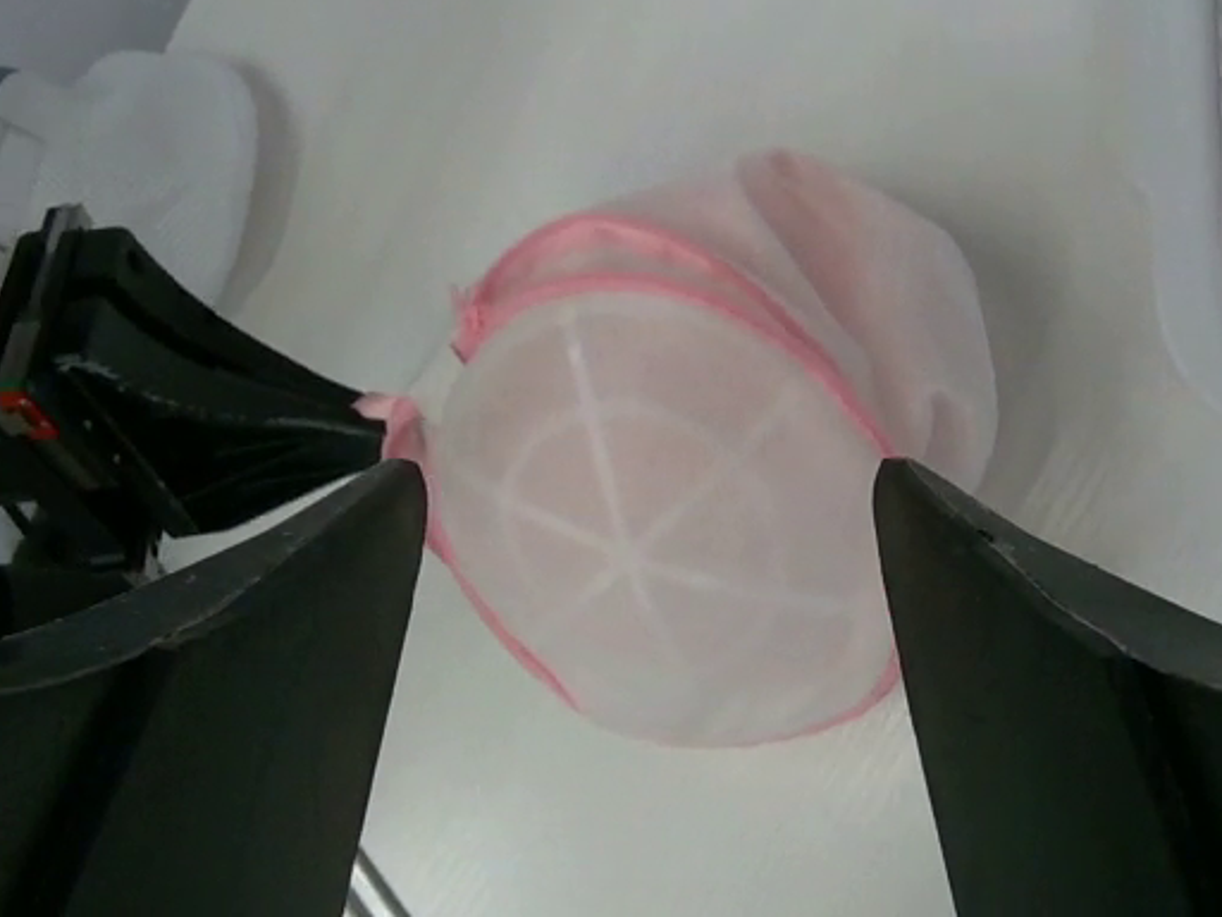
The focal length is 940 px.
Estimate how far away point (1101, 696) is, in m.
0.075
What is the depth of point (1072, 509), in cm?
30.5
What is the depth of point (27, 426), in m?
0.240
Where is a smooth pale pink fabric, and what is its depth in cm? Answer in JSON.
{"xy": [774, 302], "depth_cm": 25.8}
